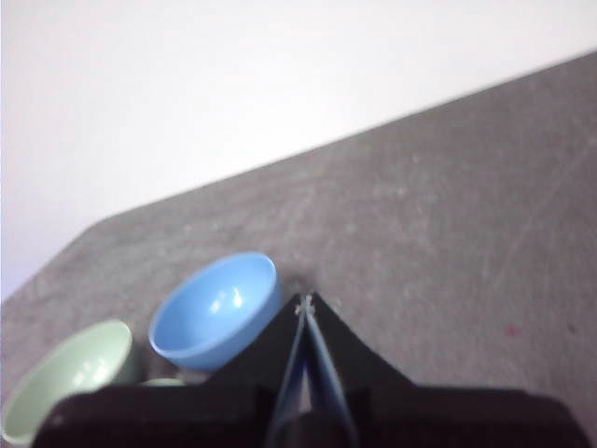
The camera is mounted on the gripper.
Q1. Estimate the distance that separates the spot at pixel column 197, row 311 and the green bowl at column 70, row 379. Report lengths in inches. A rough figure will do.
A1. 6 inches

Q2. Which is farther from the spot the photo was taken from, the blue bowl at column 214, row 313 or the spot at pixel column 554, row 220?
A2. the blue bowl at column 214, row 313

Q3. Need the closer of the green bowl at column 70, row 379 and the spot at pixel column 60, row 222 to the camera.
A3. the green bowl at column 70, row 379

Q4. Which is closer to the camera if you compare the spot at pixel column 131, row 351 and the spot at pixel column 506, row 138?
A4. the spot at pixel column 131, row 351

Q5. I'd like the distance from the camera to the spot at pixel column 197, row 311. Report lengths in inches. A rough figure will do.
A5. 18 inches

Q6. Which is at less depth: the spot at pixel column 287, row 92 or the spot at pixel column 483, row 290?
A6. the spot at pixel column 483, row 290

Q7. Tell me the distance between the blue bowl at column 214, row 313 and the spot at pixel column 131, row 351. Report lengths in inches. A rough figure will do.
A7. 4 inches

